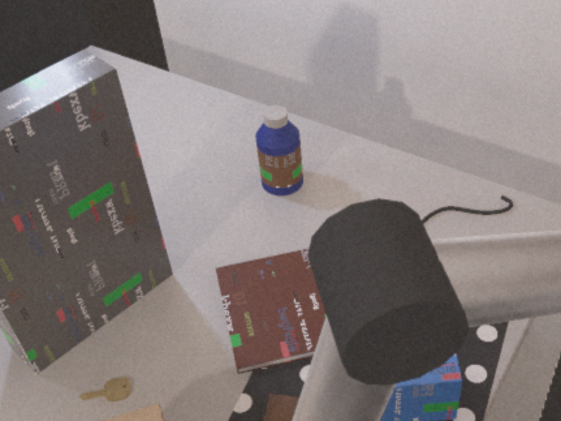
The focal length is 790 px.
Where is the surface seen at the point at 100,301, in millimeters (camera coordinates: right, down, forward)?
(-202, 104, 909)

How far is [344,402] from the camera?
473 mm

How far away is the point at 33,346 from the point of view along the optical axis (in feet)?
2.839

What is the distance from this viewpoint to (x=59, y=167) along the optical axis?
777mm

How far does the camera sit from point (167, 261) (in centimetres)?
95.9

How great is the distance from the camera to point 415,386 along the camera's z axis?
75.5 centimetres

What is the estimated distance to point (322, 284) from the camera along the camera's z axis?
0.444 meters

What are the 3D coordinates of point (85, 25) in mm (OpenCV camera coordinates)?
(-314, -299, 1330)

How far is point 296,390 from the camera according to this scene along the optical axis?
0.846m

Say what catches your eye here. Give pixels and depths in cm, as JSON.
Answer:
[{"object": "key", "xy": [111, 390], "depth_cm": 86.4}, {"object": "bottle", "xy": [279, 153], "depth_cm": 101.1}]

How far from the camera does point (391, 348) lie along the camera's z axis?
0.417 metres
